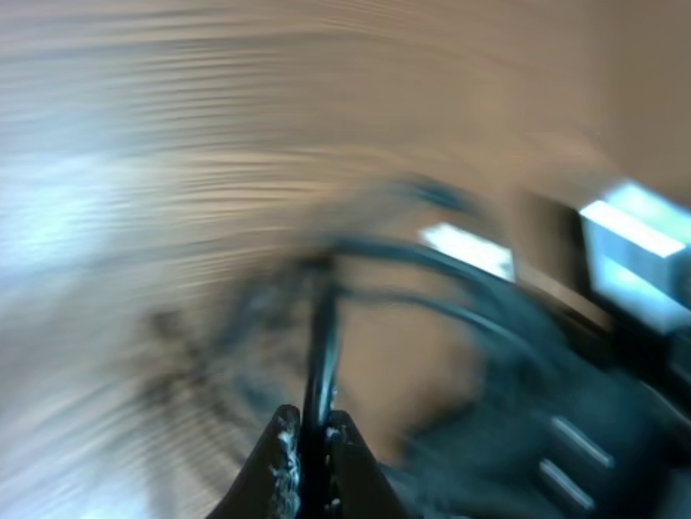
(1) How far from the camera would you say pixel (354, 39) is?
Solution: ~0.501 metres
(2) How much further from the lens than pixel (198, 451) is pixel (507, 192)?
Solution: ~0.288 metres
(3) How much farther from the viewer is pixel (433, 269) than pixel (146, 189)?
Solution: ~0.208 metres
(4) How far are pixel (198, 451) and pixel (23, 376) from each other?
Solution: ~0.145 metres
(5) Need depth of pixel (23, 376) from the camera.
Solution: ~0.309 metres
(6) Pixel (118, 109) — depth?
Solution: ~0.351 metres
